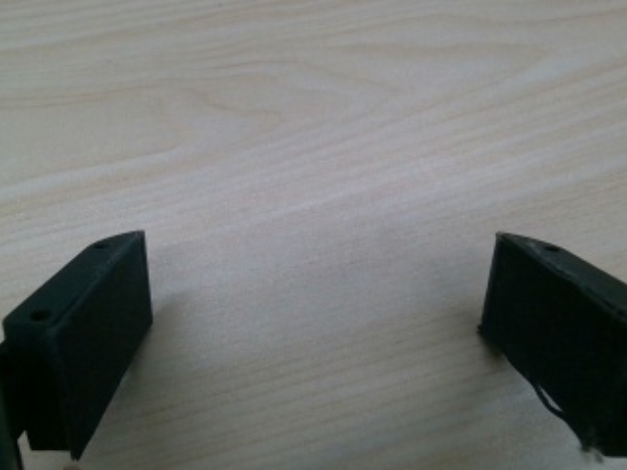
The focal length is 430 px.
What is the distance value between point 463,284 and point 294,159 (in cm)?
5.7

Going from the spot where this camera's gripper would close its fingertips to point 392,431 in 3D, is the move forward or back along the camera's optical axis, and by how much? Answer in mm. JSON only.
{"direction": "back", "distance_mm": 19}

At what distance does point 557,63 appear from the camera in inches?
5.86

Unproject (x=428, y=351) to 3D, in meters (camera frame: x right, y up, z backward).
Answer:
(0.027, -0.028, -0.103)

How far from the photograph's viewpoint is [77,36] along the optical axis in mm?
147

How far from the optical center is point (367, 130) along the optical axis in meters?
0.131

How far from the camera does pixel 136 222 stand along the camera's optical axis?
112 millimetres

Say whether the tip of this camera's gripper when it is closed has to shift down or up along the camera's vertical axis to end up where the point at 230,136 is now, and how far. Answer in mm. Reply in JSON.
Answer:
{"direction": "up", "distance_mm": 36}

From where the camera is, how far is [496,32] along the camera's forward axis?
0.156 meters

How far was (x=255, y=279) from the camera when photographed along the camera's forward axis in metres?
0.108

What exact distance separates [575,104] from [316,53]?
8.4 centimetres

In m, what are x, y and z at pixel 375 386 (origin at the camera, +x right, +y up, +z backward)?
(0.014, -0.035, -0.098)

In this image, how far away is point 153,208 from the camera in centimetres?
11.5

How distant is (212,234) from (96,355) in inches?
1.99

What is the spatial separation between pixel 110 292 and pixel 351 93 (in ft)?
0.326

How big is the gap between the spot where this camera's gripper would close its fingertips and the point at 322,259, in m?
0.002

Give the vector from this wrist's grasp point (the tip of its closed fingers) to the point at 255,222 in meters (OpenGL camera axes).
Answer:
(-0.017, 0.010, -0.002)

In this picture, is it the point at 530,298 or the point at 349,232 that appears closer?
the point at 530,298

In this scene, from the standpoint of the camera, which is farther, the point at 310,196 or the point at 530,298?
the point at 310,196

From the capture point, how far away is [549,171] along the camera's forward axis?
4.98 inches

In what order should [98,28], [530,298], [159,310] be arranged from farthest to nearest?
[98,28] > [159,310] > [530,298]

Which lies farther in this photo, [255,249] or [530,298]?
[255,249]

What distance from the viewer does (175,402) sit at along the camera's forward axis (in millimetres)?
94

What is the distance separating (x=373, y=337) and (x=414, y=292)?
0.016m

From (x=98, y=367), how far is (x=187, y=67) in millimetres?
108

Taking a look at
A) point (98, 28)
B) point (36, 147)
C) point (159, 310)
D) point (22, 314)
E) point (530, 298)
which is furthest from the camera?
point (98, 28)

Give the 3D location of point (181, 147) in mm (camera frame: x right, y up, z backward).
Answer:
(-40, 26, -124)
